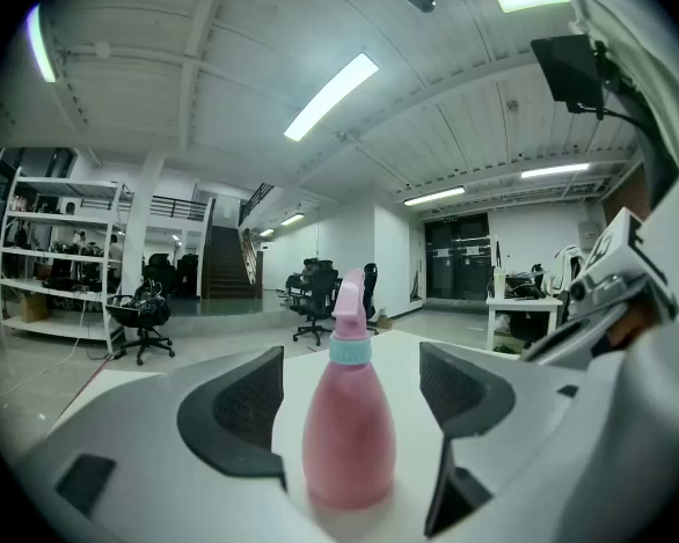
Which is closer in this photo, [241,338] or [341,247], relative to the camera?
[241,338]

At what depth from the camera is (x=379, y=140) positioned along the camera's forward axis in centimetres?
209.2

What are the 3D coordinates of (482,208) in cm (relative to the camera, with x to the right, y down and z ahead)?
(366.1, -158.3, 351.7)

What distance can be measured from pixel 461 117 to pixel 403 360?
2.670 meters

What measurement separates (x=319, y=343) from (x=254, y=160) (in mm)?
3112

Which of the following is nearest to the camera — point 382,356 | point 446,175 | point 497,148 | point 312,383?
point 312,383

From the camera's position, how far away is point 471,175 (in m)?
2.471

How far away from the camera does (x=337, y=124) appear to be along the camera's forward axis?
73.30 inches

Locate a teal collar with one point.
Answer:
(349, 350)

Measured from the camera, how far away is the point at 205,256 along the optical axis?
3.690 metres

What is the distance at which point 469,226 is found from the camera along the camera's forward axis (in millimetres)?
4160

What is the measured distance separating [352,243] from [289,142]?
90.91 inches

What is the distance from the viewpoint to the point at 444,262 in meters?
4.713

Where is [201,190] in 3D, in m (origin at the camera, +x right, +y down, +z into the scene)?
(-5.834, -3.280, 5.889)

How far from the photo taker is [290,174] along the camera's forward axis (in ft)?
10.138

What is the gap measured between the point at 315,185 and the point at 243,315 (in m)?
2.907

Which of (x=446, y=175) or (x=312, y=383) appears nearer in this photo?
(x=312, y=383)

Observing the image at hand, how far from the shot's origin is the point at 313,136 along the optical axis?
207.3cm
